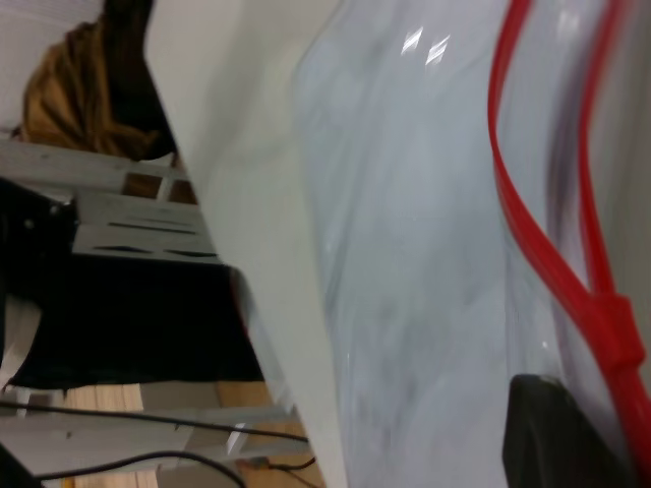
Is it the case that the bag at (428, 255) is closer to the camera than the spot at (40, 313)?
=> yes
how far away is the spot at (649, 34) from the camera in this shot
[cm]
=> approximately 19.2cm
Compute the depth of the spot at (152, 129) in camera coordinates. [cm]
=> approximately 182.1cm
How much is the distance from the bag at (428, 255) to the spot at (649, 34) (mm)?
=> approximately 120mm
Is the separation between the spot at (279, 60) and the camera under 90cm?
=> yes
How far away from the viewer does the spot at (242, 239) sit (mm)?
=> approximately 449mm
